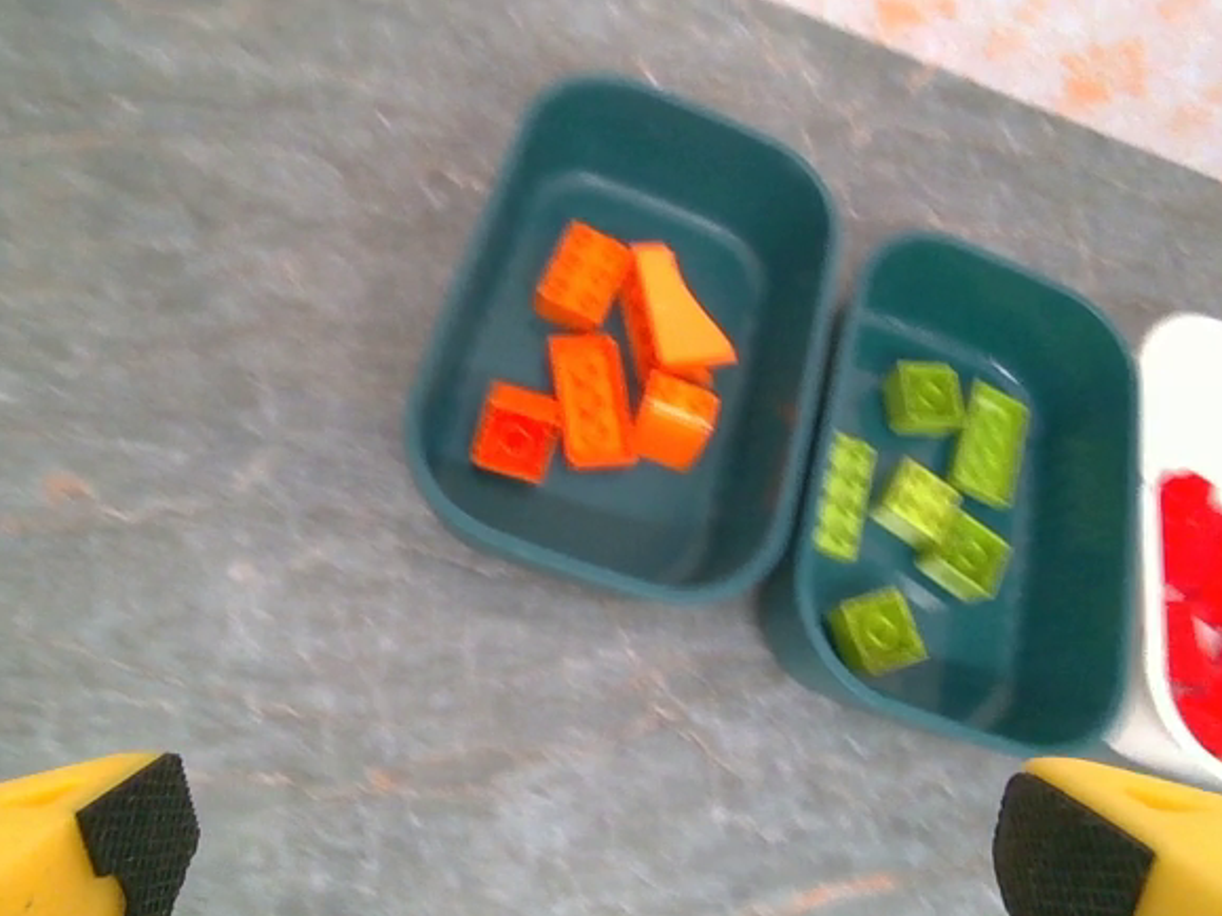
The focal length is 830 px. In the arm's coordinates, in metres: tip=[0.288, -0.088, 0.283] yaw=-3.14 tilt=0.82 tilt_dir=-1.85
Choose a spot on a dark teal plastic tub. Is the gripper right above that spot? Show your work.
Dark teal plastic tub: pixel (1024, 672)
Going straight down, the gripper lands at: (416, 777)
Gap right in the picture: about 0.288 m
Gap up in the picture: about 0.046 m
Picture right, in the arm's axes = (cos(yaw), sin(yaw)) = (cos(-3.14), sin(-3.14)) = (-1.000, -0.002)
Picture up, in the arm's axes = (-sin(yaw), cos(yaw)) = (0.002, -1.000)
Move = gap right * picture right + gap up * picture up = 0.288 * (-1.000, -0.002) + 0.046 * (0.002, -1.000) = (-0.288, -0.047) m
Target = tip + move = (0.288, -0.088) + (-0.288, -0.047) = (0.000, -0.135) m
Distance to move = sqrt((-0.288)^2 + (-0.047)^2) = 0.292 m
Lined up (within 0.02 m)? 0.292 >= 0.02, so no
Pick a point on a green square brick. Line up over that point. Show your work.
Green square brick: pixel (921, 391)
Going straight down, the gripper lands at: (416, 777)
Gap right in the picture: about 0.251 m
Gap up in the picture: about 0.192 m
Picture right, in the arm's axes = (cos(yaw), sin(yaw)) = (cos(-3.14), sin(-3.14)) = (-1.000, -0.002)
Picture up, in the arm's axes = (-sin(yaw), cos(yaw)) = (0.002, -1.000)
Move = gap right * picture right + gap up * picture up = 0.251 * (-1.000, -0.002) + 0.192 * (0.002, -1.000) = (-0.251, -0.193) m
Target = tip + move = (0.288, -0.088) + (-0.251, -0.193) = (0.037, -0.281) m
Distance to move = sqrt((-0.251)^2 + (-0.193)^2) = 0.317 m
Lined up already (within 0.02 m)? 0.317 >= 0.02, so no
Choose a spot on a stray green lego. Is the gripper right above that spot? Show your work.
Stray green lego: pixel (986, 461)
Going straight down, the gripper lands at: (416, 777)
Gap right in the picture: about 0.291 m
Gap up in the picture: about 0.158 m
Picture right, in the arm's axes = (cos(yaw), sin(yaw)) = (cos(-3.14), sin(-3.14)) = (-1.000, -0.002)
Picture up, in the arm's axes = (-sin(yaw), cos(yaw)) = (0.002, -1.000)
Move = gap right * picture right + gap up * picture up = 0.291 * (-1.000, -0.002) + 0.158 * (0.002, -1.000) = (-0.291, -0.159) m
Target = tip + move = (0.288, -0.088) + (-0.291, -0.159) = (-0.003, -0.247) m
Distance to move = sqrt((-0.291)^2 + (-0.159)^2) = 0.332 m
Lined up (within 0.02 m)? 0.332 >= 0.02, so no
